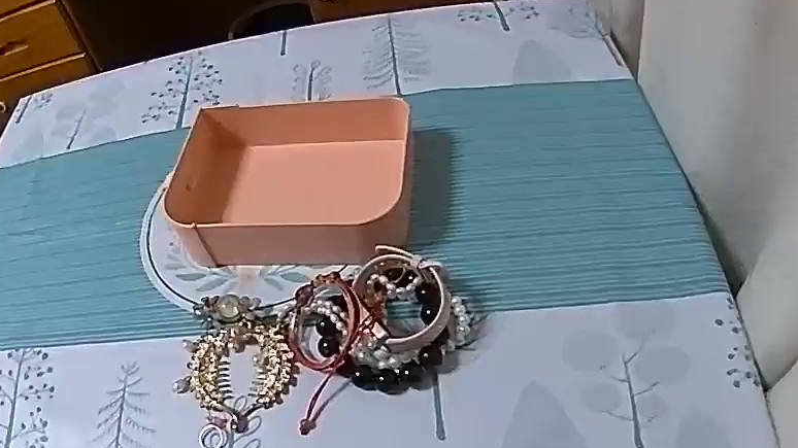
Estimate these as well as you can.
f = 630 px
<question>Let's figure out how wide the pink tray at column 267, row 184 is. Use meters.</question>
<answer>0.187 m, roughly.</answer>
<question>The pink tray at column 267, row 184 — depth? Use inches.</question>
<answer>Estimated at 19.7 in.</answer>
